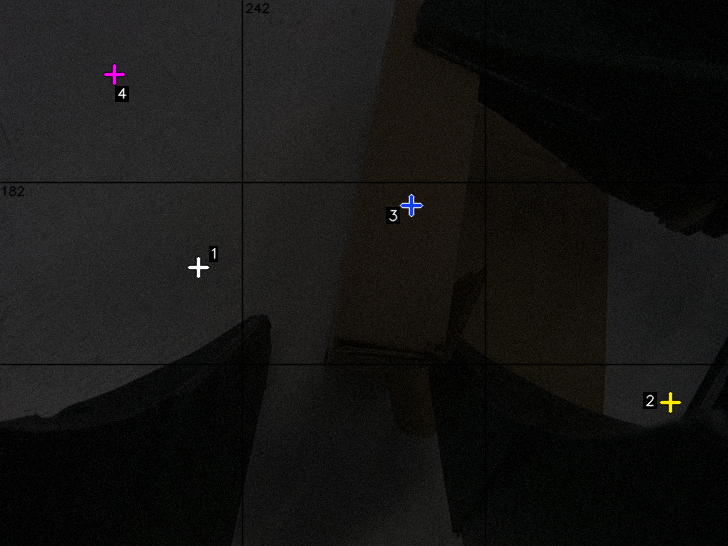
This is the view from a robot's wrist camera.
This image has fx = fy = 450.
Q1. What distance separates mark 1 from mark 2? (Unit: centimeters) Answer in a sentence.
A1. Mark 1 and mark 2 sit about 23.2 centimeters from each other.

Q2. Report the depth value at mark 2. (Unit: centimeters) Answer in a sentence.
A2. Looking through the camera, mark 2 is about 22.1 centimeters away.

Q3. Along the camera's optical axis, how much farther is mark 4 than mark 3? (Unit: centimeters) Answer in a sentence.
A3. Along the optical axis, mark 4 is offset behind mark 3 by 7.7 centimeters.

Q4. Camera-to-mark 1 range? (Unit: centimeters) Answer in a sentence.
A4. The z-distance from the camera to mark 1 is 17.4 centimeters.

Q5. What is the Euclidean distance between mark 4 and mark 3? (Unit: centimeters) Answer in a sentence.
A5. A string stretched from mark 4 to mark 3 would measure 15.5 centimeters.

